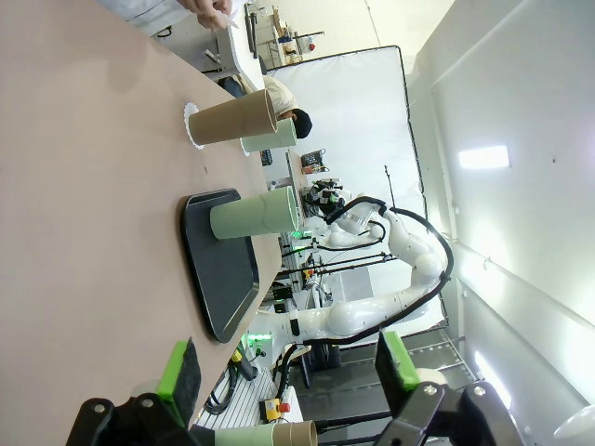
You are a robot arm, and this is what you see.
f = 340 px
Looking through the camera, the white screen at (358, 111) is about 3.51 meters away.
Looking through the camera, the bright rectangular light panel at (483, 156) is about 2.91 meters away.
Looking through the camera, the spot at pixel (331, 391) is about 4.02 meters away.
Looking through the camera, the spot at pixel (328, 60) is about 3.34 meters away.
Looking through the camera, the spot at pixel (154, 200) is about 0.45 meters away.
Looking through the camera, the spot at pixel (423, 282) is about 1.05 meters away.
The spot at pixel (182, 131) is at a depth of 0.57 meters.
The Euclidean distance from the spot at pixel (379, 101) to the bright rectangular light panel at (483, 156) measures 1.29 meters.
